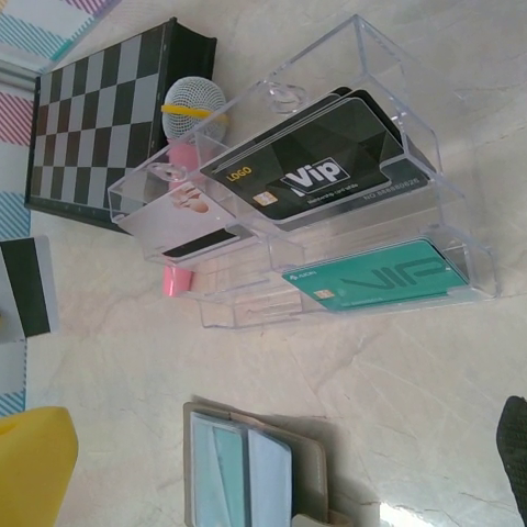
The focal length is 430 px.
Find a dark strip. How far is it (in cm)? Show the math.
Position in the image: (20, 258)
Opposite edges: (16, 240), (39, 334)
Size in the image = sqrt((39 - 16)**2 + (334 - 240)**2) = 97 px
Real size ~ 5.1 cm
Depth = focal length * real size / size in the image = 430 * 5.1 / 97 = 22.6 cm
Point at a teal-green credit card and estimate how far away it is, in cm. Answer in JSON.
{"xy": [408, 271], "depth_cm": 20.4}
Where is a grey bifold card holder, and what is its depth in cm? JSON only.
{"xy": [283, 447], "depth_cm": 27.9}
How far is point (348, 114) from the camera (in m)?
0.160
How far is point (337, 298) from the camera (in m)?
0.247
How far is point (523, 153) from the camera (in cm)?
20.1
